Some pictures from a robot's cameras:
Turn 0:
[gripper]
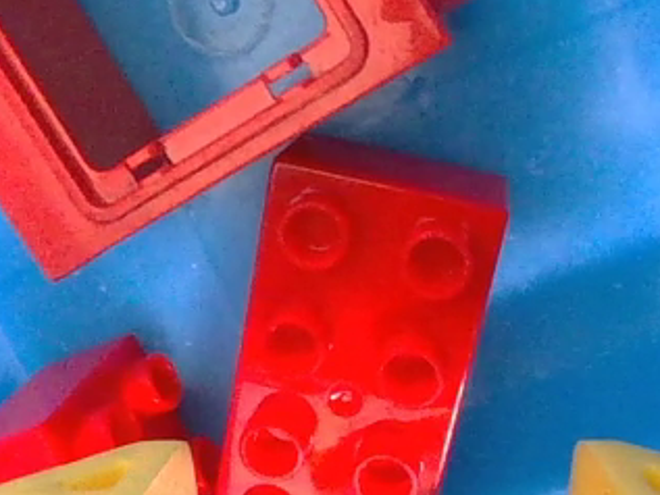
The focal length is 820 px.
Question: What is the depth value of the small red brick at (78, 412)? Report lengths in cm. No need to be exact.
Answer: 12 cm

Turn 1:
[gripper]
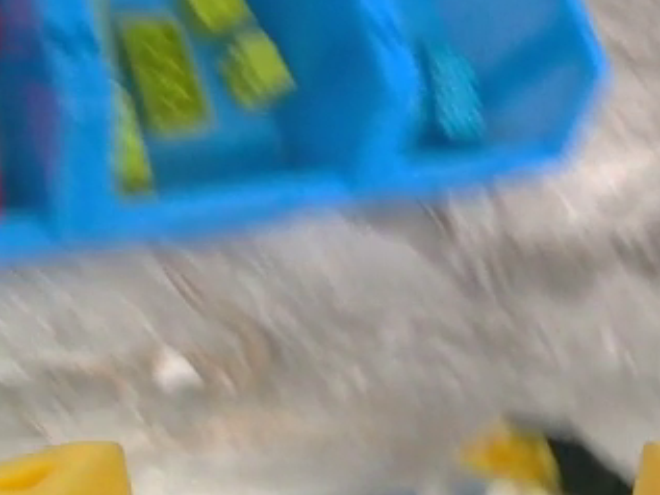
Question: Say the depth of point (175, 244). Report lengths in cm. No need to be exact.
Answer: 44 cm

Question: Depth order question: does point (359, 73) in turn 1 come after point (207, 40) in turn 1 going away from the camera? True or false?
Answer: false

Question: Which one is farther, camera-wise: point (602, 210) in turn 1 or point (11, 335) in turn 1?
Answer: point (602, 210) in turn 1

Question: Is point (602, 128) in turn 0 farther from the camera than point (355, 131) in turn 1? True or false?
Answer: false

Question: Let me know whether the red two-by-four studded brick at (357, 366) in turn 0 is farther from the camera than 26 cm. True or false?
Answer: false

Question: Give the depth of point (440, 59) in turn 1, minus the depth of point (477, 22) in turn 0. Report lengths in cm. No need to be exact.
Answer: 42 cm

